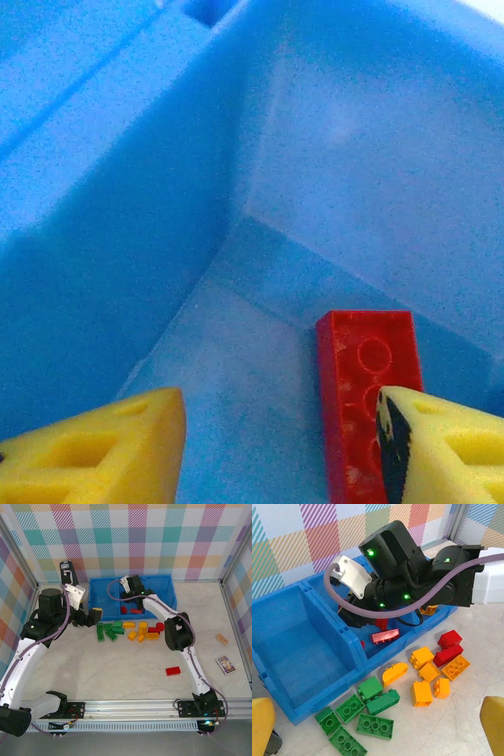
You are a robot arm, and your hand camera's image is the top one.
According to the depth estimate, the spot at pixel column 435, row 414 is 0.074 m from the camera.
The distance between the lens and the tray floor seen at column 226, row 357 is 0.158 m.
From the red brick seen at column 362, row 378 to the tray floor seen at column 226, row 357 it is 0.051 m.
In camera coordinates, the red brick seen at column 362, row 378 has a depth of 0.139 m.
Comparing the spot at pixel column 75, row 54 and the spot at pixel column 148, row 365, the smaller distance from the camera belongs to the spot at pixel column 75, row 54.
